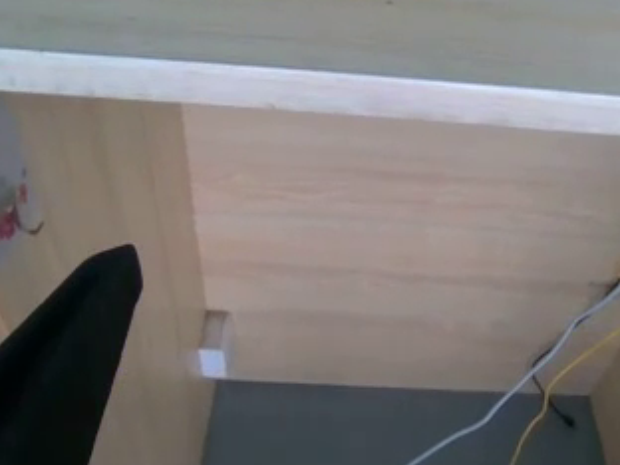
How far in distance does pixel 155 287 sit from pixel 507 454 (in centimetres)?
73.2

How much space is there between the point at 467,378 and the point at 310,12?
1036 mm

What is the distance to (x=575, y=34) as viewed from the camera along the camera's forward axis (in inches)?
11.13

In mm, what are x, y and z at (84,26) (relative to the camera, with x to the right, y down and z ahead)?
(-84, -77, 263)

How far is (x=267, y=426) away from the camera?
117.5 cm

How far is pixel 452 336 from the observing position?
3.696ft

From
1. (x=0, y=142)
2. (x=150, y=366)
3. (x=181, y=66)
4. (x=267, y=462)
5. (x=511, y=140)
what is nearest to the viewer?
(x=181, y=66)

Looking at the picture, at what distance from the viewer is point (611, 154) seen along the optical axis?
34.04 inches

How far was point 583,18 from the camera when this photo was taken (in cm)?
29.7

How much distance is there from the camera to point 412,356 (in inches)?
45.89

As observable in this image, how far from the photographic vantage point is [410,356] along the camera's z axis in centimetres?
116.6

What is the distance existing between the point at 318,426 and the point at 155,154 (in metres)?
0.647

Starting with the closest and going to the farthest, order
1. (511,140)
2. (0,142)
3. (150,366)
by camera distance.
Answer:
(0,142), (150,366), (511,140)

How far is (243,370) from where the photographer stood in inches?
47.76

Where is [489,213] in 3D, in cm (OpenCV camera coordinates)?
(25.8, -2.6, 93.9)

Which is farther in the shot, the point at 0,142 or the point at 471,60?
the point at 0,142

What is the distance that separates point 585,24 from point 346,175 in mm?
620

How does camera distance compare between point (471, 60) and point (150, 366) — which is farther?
point (150, 366)

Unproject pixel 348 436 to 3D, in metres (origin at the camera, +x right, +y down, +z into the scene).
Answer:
(0.071, 0.367, 1.165)

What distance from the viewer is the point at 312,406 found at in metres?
1.202

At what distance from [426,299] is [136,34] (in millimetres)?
866

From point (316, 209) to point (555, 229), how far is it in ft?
1.145

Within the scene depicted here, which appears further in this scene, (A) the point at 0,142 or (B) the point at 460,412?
(B) the point at 460,412
